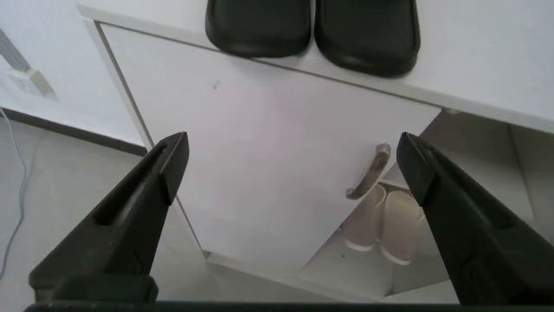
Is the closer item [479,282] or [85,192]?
[479,282]

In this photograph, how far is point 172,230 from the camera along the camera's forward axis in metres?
0.806

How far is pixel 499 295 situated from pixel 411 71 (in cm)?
19.8

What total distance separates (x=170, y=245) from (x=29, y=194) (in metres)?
0.451

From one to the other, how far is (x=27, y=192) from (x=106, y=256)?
1.032m

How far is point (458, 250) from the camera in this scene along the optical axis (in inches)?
3.38

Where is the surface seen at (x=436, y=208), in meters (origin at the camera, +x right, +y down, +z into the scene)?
(0.056, 0.019, 0.098)

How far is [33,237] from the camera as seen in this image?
77.1 cm

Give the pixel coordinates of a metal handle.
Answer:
(370, 173)

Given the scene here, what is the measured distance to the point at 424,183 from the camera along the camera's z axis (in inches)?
4.15

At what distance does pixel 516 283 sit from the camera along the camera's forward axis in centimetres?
6.4

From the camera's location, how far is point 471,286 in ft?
0.262

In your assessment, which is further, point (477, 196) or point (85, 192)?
point (85, 192)

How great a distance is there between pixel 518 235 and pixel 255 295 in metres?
0.757

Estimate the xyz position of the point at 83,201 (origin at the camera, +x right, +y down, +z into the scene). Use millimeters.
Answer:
(-563, 136, 827)

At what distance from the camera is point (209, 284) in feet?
2.426

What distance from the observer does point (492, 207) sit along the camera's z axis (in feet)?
0.268
